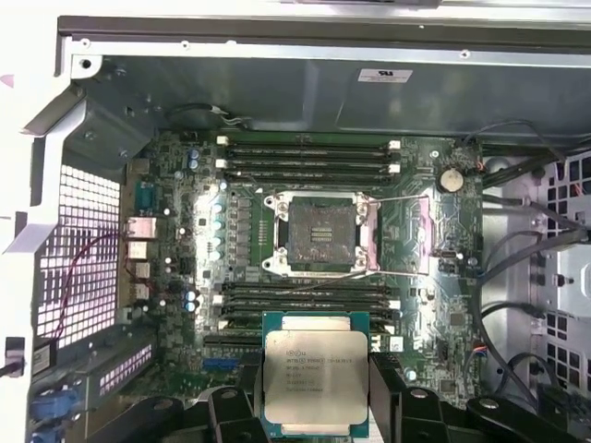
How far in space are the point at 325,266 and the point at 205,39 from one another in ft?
0.671

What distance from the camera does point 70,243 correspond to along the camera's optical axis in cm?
22.6

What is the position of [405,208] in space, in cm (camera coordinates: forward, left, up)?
(32.6, -9.9, 1.6)

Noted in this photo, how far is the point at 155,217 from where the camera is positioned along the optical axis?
0.303 meters

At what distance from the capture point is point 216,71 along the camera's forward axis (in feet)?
0.673

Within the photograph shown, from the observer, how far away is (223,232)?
325mm

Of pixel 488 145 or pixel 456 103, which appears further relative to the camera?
pixel 488 145

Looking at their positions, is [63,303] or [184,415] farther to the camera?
[63,303]

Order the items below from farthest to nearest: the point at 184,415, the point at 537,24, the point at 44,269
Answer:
the point at 44,269 → the point at 537,24 → the point at 184,415

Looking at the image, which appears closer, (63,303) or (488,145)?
(63,303)

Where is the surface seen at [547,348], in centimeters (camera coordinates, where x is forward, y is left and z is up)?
(32.6, -22.7, -11.0)

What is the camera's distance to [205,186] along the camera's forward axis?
1.075 feet

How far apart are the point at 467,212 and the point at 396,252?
7.4 centimetres

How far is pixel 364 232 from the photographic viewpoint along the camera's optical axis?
0.319 meters

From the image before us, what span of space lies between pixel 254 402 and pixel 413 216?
25.1 cm

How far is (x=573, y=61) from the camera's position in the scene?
0.598 feet

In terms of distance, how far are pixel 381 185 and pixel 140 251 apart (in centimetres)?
21.3

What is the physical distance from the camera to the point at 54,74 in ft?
0.588

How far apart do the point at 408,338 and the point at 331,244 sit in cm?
10.7

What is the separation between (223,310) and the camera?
1.011 ft

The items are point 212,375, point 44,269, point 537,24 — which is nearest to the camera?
point 537,24

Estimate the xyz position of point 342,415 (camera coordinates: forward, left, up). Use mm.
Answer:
(146, -19, -77)

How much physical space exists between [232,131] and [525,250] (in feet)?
0.838
